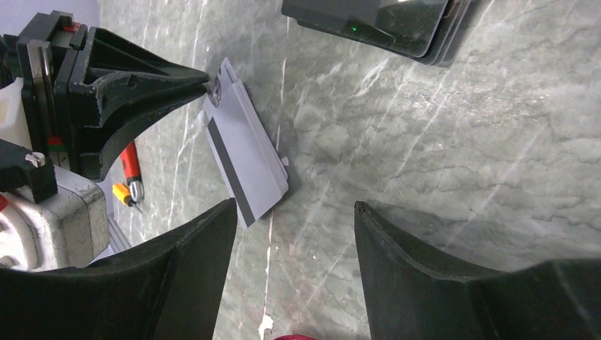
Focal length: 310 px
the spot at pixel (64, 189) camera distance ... 4.4 in.
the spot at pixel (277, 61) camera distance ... 7.4 in.
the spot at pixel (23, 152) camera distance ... 4.4 in.
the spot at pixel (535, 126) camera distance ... 3.9 in.
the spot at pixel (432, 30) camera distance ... 4.3 in.
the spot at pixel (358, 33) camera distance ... 5.2 in.
